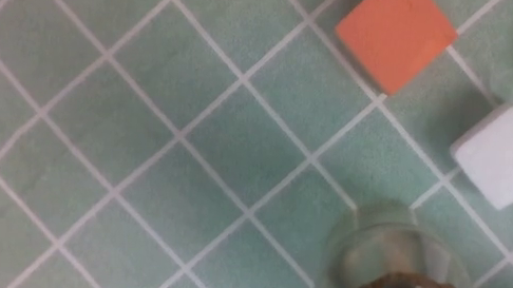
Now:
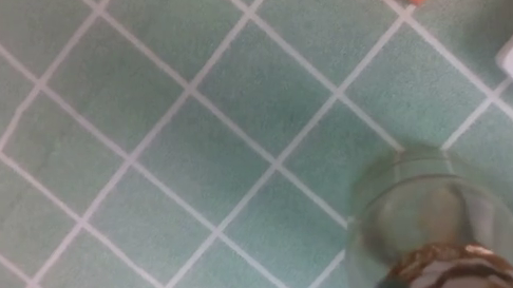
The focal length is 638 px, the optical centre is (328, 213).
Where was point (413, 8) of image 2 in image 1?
[384, 97]
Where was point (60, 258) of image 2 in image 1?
[31, 276]
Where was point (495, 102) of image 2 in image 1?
[446, 186]
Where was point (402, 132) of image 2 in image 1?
[364, 200]
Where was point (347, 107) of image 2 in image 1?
[318, 171]
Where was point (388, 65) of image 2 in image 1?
[359, 141]
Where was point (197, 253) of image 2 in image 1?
[163, 286]
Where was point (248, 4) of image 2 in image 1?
[243, 72]
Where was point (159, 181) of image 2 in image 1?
[138, 216]
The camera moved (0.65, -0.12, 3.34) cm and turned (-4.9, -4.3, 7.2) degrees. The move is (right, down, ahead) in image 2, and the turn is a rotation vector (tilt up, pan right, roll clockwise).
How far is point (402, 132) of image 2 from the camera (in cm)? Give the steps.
Same point in image 1: (364, 200)
Lens distortion: small
Without the rotation = (364, 200) rotated by (4.9, 4.3, -7.2) degrees = (407, 138)
Shift in y = 138 - 132 = 6 px, too small to triangulate
Estimated depth ~ 29.2 cm
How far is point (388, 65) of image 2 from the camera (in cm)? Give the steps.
Same point in image 1: (359, 141)
Lens distortion: small
Without the rotation = (359, 141) rotated by (4.9, 4.3, -7.2) degrees = (395, 78)
Shift in y = 78 - 65 = 13 px
Pixels from centre = 78 - 213 = -135 px
Depth = (focal length * move down - pixels from centre * move ahead) / shift = (638 * (-0.12) - (-135) * 3.34) / 13 = (-76.56 - (-450.9)) / 13 = 374.34 / 13 = 28.8 cm
